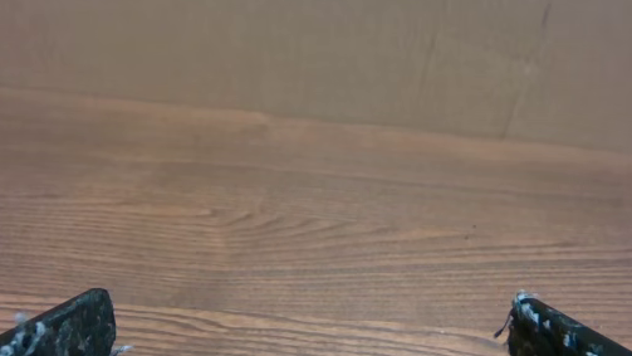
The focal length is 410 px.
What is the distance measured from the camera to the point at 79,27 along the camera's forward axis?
563 mm

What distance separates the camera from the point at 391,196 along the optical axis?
0.46 m

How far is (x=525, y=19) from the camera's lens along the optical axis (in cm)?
55.2

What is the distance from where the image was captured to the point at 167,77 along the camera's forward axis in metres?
0.60

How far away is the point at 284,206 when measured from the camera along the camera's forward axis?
1.374 ft

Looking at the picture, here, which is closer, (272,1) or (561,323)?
(561,323)

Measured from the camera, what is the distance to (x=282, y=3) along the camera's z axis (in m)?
0.55

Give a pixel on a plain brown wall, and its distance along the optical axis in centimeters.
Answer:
(290, 30), 56.4 centimeters

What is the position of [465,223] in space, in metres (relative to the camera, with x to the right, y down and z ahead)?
(0.156, 0.047, 0.427)

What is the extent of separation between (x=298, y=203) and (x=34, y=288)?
0.766 ft

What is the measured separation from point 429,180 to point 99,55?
1.609 feet

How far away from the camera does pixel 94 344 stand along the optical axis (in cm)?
8.8

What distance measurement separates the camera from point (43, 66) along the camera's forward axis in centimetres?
59.1

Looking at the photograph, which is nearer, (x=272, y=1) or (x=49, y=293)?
(x=49, y=293)

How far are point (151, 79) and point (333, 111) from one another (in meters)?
0.27

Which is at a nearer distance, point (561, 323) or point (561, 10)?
point (561, 323)

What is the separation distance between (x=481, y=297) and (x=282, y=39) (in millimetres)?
417

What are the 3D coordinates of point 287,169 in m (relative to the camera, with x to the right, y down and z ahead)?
(-0.034, -0.011, 0.482)
